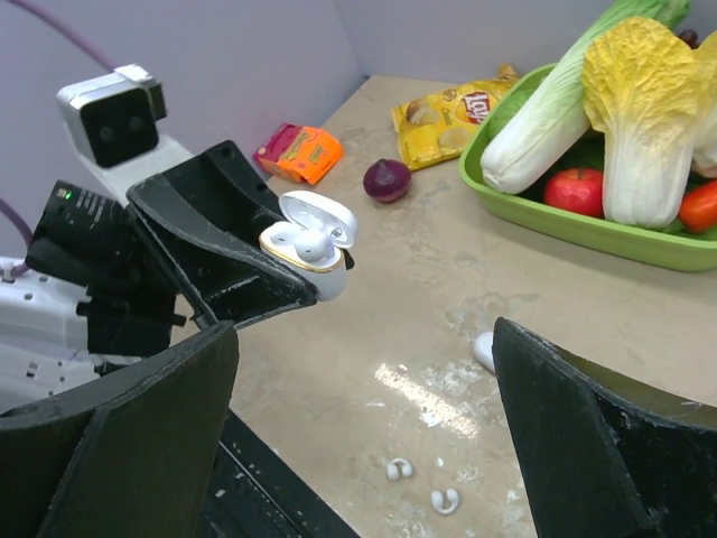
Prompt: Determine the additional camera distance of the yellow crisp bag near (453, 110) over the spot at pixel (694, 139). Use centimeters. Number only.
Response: 32.8

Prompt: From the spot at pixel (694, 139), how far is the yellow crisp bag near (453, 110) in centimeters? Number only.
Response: 40.0

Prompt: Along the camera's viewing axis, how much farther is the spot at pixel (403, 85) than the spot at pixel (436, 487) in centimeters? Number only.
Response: 45.1

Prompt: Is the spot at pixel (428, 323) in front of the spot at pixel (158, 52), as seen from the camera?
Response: Yes.

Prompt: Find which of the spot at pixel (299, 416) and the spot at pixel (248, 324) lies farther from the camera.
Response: spot at pixel (299, 416)

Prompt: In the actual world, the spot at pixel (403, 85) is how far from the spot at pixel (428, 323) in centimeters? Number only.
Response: 56.4

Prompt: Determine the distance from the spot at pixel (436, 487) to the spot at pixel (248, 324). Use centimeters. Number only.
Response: 30.6

